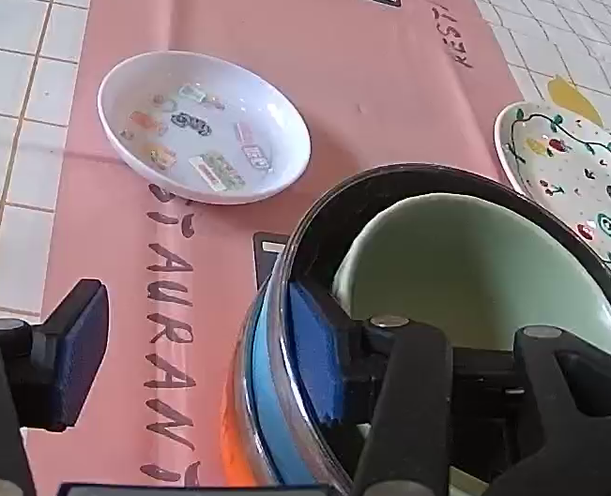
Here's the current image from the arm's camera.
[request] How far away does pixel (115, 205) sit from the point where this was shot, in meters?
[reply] about 0.279 meters
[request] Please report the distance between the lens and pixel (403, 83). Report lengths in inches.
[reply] about 16.4 inches
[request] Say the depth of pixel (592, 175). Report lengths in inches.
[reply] about 16.7 inches
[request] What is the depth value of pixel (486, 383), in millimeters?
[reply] about 99 millimeters
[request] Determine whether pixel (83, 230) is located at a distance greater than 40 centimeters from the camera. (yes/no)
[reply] no
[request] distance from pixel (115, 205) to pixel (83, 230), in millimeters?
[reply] about 20 millimeters
